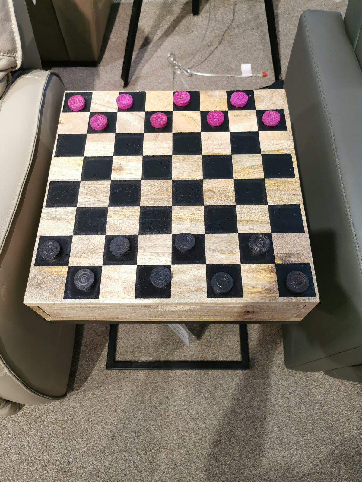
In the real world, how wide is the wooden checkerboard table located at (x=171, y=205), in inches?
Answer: 18.7 inches
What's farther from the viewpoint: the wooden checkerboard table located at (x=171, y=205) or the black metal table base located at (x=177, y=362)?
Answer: the black metal table base
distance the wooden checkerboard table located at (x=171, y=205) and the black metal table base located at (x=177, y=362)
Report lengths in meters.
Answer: 0.434 meters
